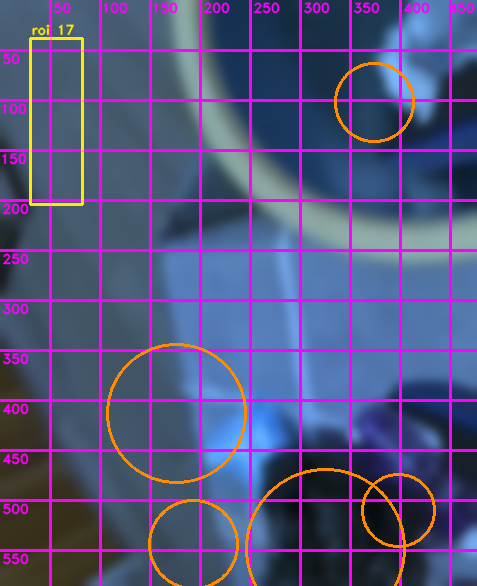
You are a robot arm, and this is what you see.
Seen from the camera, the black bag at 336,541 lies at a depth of 23.9 cm.
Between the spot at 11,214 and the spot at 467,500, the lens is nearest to the spot at 467,500.
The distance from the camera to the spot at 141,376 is 82.8 cm.
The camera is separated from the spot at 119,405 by 89.7 cm.
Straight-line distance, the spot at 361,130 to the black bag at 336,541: 26.8 cm.
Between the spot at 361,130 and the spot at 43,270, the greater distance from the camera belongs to the spot at 43,270.
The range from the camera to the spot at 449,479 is 24.8 cm.
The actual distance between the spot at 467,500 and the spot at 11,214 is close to 92.9 cm.
